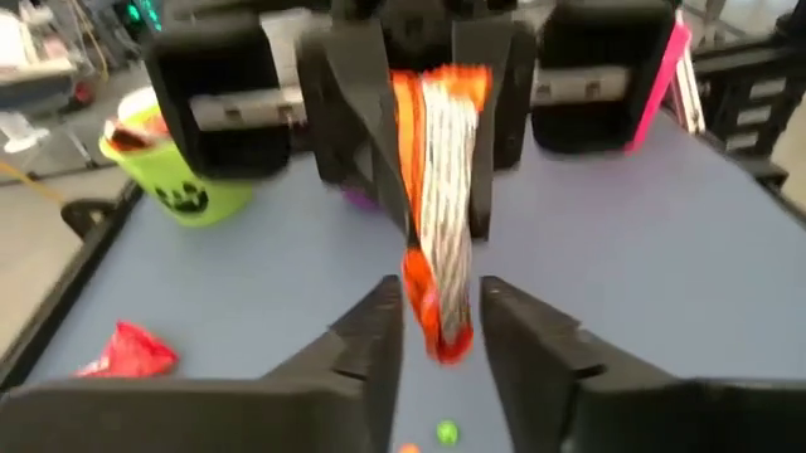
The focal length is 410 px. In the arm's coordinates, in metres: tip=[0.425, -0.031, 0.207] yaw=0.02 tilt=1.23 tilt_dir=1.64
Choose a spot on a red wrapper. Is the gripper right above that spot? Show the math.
Red wrapper: at (135, 357)
Going straight down, the gripper lands at: (443, 301)
Error right in the image ≈ -0.272 m
Error up in the image ≈ 0.124 m, after correcting for the viewing angle (in raw pixels, the point is below the landing spot)
Image right, in the arm's axes = (cos(yaw), sin(yaw)) = (cos(0.02), sin(0.02)) = (1.000, 0.020)
Image up, in the arm's axes = (-sin(yaw), cos(yaw)) = (-0.020, 1.000)
Move = error right × image right + error up × image up = -0.272 × (1.000, 0.020) + 0.124 × (-0.020, 1.000) = (-0.274, 0.119) m
New position = tip + move = (0.425, -0.031) + (-0.274, 0.119) = (0.151, 0.088) m
Length of the move = √((-0.274)² + 0.119²) = 0.299 m
Lined up (within 0.02 m)? 0.299 ≥ 0.02, so no
